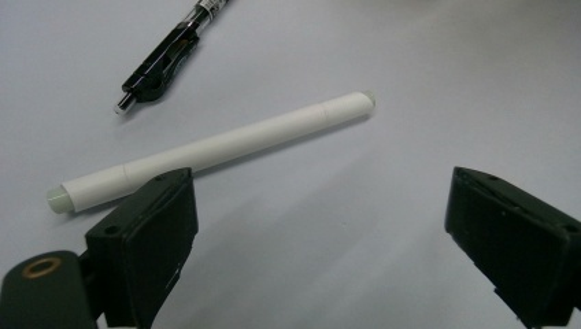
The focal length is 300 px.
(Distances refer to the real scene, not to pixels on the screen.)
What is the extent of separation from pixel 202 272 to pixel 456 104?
0.523 feet

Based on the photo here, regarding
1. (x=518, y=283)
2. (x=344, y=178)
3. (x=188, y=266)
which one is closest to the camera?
(x=518, y=283)

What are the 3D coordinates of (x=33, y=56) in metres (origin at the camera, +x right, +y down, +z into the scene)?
(-0.134, -0.056, 0.153)

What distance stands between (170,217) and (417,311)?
0.102m

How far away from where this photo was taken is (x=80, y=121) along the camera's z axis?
140 mm

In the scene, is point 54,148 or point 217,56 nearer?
point 54,148

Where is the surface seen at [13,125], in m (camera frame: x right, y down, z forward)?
(-0.127, -0.018, 0.135)

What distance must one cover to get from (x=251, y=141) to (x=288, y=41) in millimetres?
78

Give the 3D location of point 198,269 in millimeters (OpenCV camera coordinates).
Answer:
(-37, 41, 116)

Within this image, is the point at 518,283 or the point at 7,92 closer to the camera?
the point at 518,283

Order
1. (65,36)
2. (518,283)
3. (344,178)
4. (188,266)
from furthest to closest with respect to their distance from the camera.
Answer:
(65,36) → (344,178) → (188,266) → (518,283)

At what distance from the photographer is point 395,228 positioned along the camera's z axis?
5.21 inches

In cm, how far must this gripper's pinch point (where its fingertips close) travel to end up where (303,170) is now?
2.8

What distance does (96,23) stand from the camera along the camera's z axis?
16.8cm

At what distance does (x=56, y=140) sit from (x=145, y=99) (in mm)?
43

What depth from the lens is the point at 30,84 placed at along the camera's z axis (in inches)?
5.73

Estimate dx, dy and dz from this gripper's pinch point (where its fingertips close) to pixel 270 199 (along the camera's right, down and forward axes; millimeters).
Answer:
(-19, 8, 19)

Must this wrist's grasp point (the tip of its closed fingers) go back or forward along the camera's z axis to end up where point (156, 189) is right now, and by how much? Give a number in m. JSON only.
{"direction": "back", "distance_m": 0.038}

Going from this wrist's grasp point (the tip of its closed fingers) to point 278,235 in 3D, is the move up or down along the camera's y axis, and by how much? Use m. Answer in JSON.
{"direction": "down", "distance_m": 0.022}

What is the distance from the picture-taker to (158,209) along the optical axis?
0.069 m

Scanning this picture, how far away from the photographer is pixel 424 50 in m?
0.187

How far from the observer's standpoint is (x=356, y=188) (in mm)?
139

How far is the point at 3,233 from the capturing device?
11.5cm

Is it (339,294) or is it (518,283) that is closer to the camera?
(518,283)

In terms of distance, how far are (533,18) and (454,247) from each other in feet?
0.642

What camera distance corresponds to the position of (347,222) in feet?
0.431

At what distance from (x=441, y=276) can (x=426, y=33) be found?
153mm
